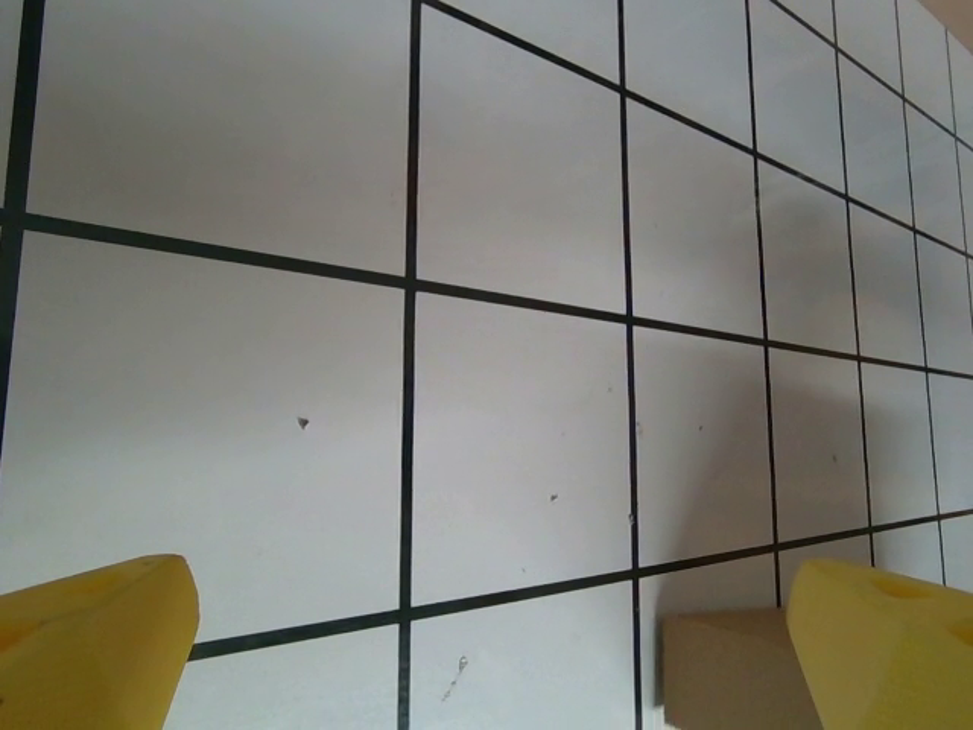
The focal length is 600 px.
For pointing at the paper box at column 721, row 665, the required shift in the wrist image is down.
In the gripper's forward direction, the gap from the tips to the paper box at column 721, row 665 measures 79 mm.
The paper box at column 721, row 665 is positioned to the gripper's right.
